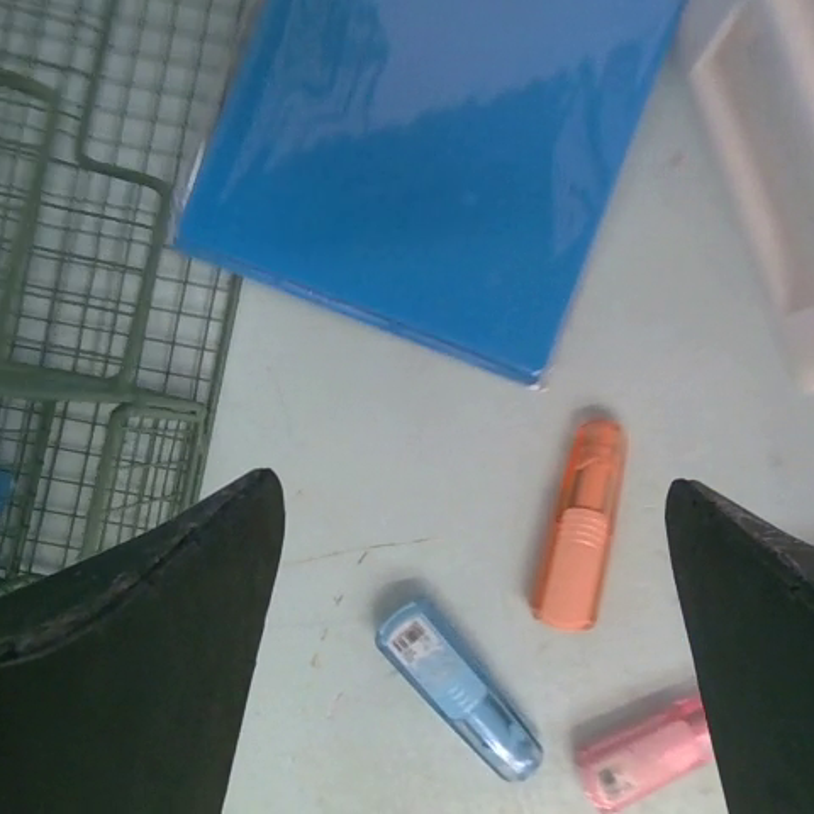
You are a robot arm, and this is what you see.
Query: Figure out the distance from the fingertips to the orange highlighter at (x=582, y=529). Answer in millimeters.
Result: 150 mm
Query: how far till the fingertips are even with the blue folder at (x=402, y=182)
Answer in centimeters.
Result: 18.0 cm
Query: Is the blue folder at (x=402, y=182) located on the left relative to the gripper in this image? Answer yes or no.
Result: yes
